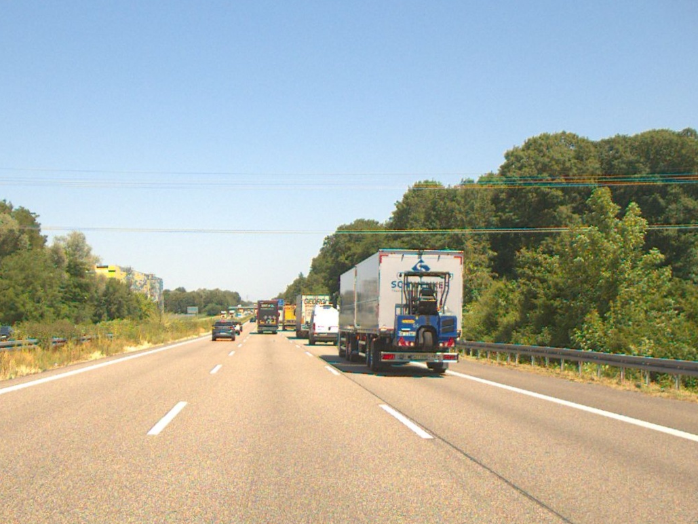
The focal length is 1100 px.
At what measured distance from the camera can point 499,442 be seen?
46.6 feet

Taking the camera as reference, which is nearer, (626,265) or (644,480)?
(644,480)

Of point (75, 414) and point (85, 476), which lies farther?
point (75, 414)

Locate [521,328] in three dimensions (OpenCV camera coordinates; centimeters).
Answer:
(827, 306, 5310)

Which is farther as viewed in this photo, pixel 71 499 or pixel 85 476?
pixel 85 476

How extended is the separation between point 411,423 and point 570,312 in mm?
30847

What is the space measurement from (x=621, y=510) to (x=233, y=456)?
15.6 feet

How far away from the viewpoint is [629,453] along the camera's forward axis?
1318 cm

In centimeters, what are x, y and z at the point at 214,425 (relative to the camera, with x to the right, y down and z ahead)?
(-197, 229, 1591)

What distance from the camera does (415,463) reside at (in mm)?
11893

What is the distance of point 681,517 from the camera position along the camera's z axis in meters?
8.85

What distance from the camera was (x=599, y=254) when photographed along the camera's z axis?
42.4 meters

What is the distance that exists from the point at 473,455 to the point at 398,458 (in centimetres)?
98

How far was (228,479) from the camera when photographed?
10.5 meters

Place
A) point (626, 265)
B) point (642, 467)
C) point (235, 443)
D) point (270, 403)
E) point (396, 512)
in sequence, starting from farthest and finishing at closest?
point (626, 265), point (270, 403), point (235, 443), point (642, 467), point (396, 512)

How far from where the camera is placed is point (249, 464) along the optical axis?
11.6 metres

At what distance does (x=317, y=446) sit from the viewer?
1338 centimetres

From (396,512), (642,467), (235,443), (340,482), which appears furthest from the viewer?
(235,443)

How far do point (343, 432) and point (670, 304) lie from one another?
83.3 feet

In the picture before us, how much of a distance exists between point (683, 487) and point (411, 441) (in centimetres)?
429

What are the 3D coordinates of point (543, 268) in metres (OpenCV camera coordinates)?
(9.31, 0.31, 53.13)

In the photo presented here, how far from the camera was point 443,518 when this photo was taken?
28.3ft

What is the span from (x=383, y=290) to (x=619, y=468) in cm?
2018
